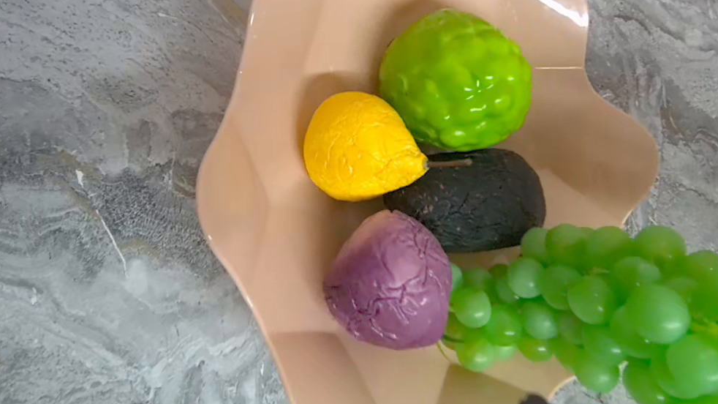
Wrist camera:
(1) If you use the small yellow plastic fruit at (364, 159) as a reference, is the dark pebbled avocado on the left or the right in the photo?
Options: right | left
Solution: right
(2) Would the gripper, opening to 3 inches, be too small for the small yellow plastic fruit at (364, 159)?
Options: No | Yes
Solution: No
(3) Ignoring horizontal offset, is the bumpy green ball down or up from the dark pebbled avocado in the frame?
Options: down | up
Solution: up
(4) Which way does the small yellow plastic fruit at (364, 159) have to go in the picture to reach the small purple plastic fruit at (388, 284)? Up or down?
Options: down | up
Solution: down
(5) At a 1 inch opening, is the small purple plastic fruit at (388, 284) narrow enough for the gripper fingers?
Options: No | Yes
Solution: No
